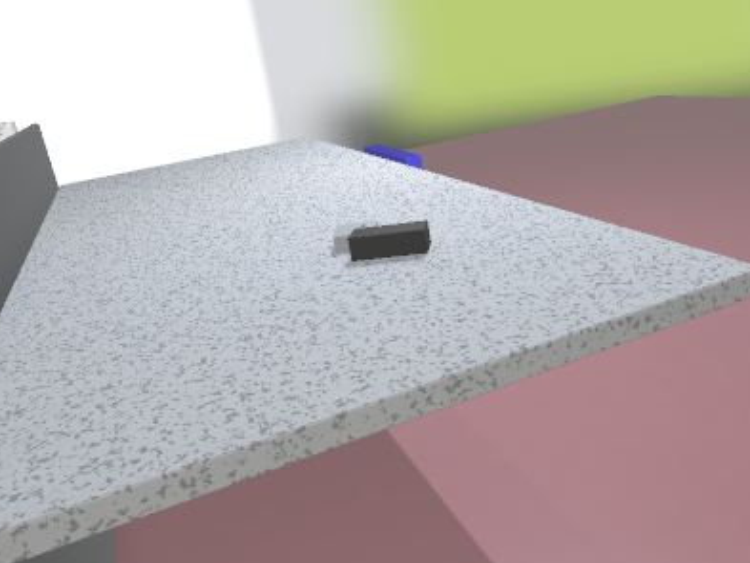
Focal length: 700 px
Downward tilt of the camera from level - 19°
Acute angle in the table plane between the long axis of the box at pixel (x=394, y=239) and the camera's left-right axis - 9°
